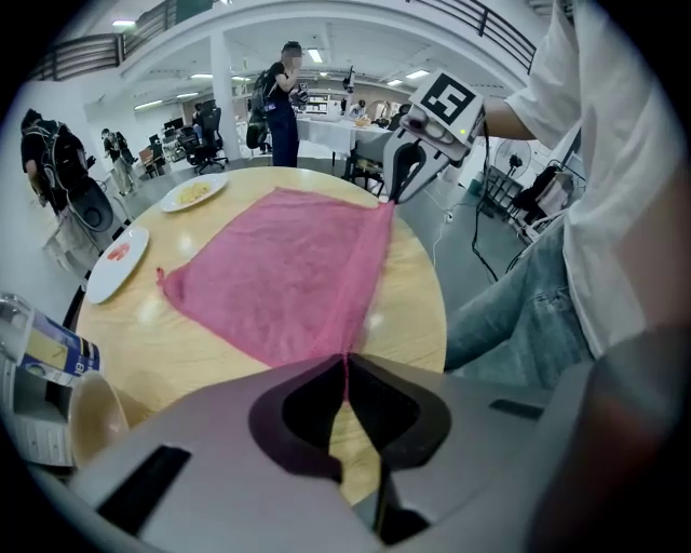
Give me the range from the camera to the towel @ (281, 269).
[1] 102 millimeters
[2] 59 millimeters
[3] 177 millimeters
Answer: 3
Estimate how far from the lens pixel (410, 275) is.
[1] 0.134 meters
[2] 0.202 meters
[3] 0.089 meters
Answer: 2
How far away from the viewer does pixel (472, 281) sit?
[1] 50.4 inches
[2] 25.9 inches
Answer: 1
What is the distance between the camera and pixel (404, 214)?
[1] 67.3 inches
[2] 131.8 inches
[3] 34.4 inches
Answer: 1
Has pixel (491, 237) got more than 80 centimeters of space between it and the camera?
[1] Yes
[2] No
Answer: 1
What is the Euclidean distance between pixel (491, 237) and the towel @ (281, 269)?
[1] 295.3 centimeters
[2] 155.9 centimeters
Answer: 1
